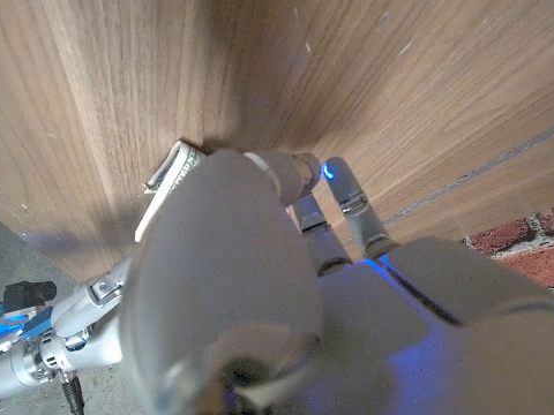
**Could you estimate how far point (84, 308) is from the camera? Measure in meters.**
0.203 meters.

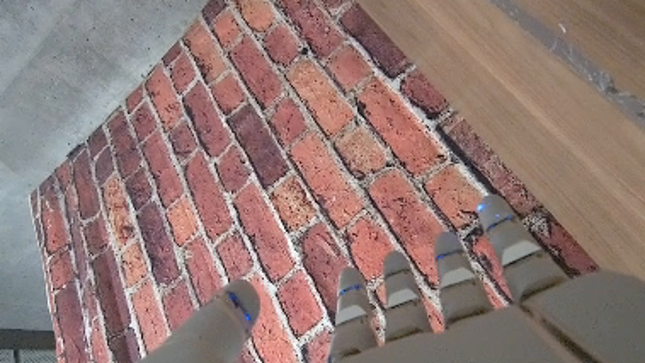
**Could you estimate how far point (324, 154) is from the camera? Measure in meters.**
0.666 meters.

